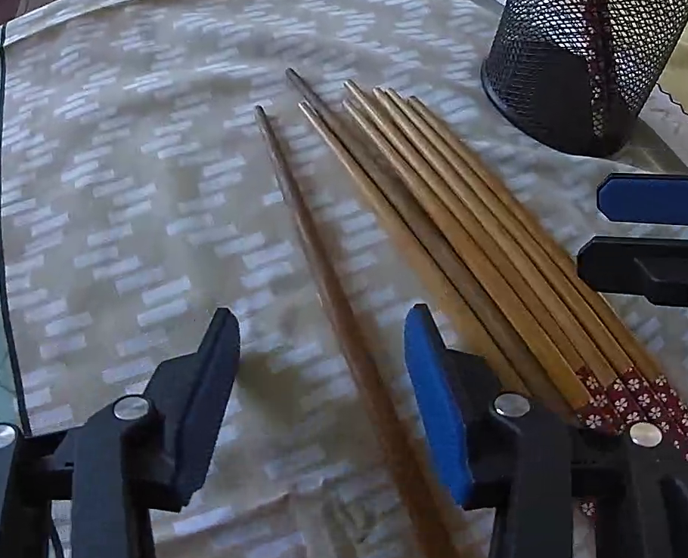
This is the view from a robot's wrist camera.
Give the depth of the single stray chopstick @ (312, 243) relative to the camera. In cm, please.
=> Roughly 15.0 centimetres from the viewpoint.
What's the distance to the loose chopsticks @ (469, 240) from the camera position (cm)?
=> Depth: 15.0 centimetres.
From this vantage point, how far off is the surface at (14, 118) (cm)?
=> It's about 16.5 centimetres away.
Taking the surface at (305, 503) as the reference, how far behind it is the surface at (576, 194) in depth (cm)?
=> About 5.7 centimetres further away.
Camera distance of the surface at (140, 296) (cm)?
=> 13.5 centimetres, roughly.
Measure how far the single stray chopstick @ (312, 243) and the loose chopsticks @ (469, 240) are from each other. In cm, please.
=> Around 5.2 centimetres, point to point.
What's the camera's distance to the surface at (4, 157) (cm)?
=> Somewhere near 15.5 centimetres.
